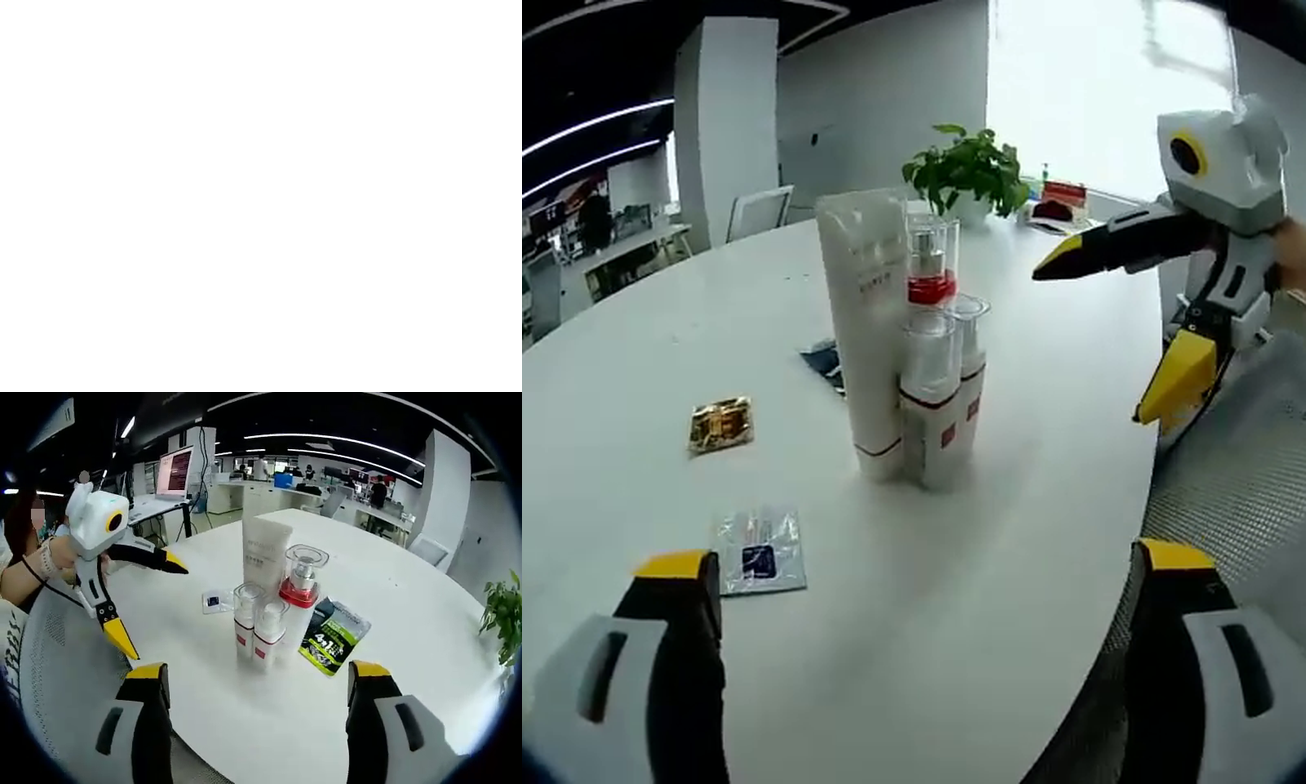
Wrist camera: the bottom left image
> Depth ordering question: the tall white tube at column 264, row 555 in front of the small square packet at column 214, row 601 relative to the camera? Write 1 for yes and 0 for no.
1
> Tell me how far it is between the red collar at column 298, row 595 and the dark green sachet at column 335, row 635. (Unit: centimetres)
~16.1 cm
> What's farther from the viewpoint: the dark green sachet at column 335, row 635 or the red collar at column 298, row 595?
the dark green sachet
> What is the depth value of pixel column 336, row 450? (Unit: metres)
~3.719 m
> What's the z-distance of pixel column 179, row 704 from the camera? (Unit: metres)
~0.173 m
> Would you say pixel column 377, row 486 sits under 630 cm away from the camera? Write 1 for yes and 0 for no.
1
